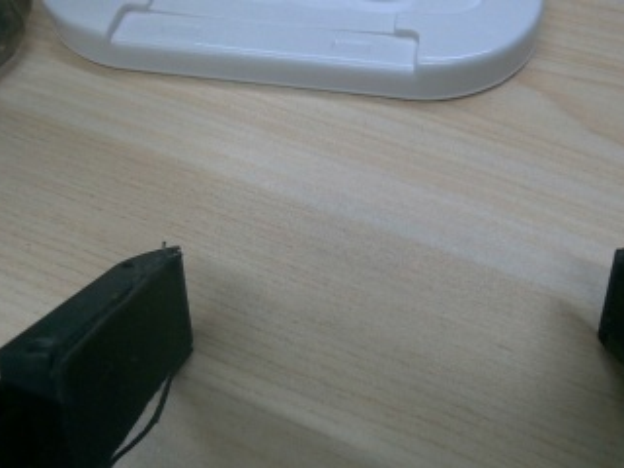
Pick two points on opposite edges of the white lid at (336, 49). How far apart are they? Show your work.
True span ≈ 14.6 cm
Opposite edges: (73, 49), (531, 49)
Span in the image = 531 - 73 = 458 px
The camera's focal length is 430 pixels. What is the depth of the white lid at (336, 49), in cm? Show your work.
Depth = focal length * true span / span in the image = 430 * 14.6 / 458 = 13.7 cm
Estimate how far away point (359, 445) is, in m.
0.09
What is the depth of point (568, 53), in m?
0.14
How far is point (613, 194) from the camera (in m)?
0.12
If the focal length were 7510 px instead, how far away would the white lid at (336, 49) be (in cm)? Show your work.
Depth = focal length * true span / span in the image = 7510 * 14.6 / 458 = 239.4 cm
